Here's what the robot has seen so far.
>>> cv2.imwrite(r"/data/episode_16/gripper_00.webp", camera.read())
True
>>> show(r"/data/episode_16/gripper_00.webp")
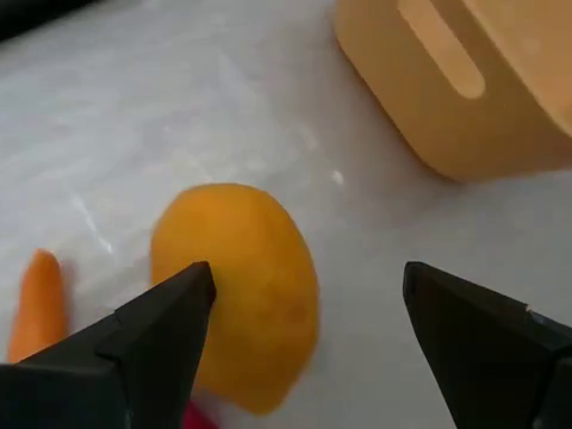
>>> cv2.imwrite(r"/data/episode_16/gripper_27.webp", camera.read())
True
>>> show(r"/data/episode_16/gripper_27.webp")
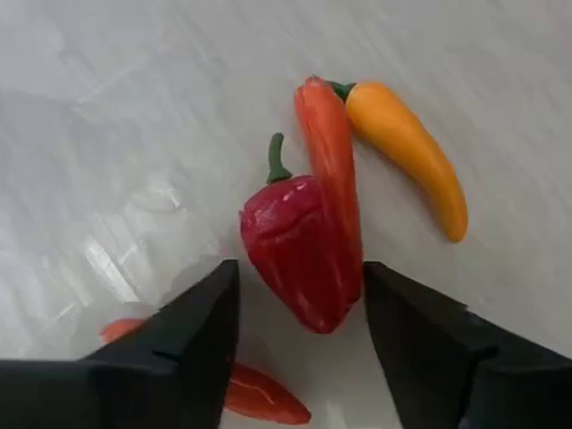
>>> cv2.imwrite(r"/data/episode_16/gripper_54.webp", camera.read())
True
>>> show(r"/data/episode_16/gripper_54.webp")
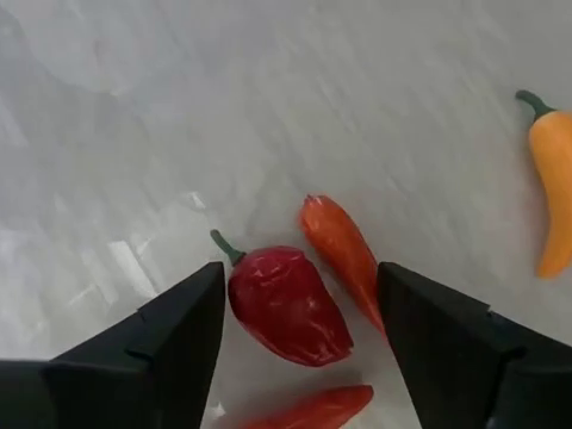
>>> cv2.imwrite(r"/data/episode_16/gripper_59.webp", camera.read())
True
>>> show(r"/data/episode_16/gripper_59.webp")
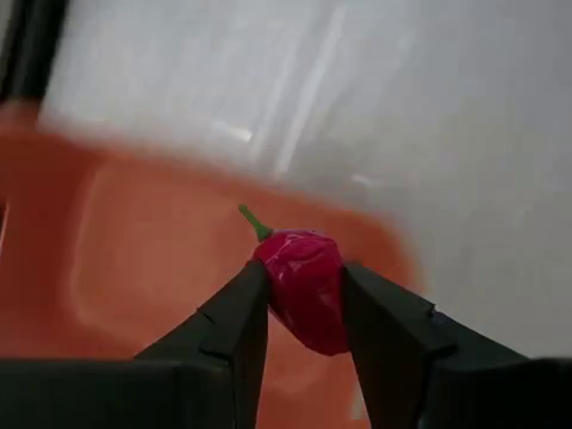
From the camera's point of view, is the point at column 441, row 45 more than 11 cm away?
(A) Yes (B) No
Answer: A
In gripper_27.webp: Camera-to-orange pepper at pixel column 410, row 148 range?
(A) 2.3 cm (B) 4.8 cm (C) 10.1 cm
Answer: C
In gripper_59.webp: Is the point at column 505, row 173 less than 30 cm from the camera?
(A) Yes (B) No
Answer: A
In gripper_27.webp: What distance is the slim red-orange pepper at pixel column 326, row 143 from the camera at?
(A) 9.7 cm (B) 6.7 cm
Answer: A
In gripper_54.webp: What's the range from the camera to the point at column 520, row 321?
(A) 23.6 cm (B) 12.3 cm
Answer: B
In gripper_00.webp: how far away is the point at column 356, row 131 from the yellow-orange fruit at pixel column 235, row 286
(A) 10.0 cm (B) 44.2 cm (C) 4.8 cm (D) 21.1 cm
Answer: A
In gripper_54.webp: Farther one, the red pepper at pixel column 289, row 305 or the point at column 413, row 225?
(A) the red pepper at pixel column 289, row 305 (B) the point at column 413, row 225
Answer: B
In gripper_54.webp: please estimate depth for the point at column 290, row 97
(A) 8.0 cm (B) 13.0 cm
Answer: B
